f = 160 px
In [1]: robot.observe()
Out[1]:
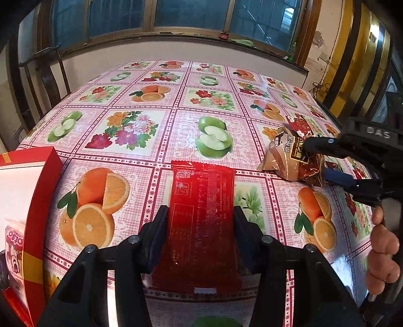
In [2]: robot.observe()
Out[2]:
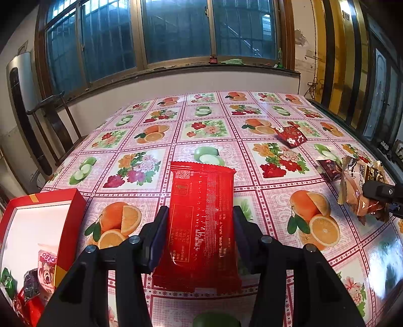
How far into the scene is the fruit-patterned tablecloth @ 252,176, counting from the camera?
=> approx. 20.8 centimeters
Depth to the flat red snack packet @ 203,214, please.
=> approx. 11.4 centimeters
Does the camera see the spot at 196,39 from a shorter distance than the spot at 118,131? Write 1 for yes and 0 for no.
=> 0
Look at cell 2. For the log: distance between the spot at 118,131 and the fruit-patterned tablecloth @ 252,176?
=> approx. 35.9 centimeters
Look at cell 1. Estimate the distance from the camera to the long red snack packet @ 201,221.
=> approx. 11.1 centimeters
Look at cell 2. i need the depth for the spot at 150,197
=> approx. 19.3 centimeters
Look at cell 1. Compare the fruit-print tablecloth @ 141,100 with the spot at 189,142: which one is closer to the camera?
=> the spot at 189,142
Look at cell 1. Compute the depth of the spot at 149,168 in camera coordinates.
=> approx. 15.4 centimeters
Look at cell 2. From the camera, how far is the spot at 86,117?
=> approx. 120.4 centimeters
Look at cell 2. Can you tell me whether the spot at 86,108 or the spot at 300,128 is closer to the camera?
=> the spot at 300,128
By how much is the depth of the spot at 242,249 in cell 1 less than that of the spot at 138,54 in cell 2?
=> 91.5 centimeters
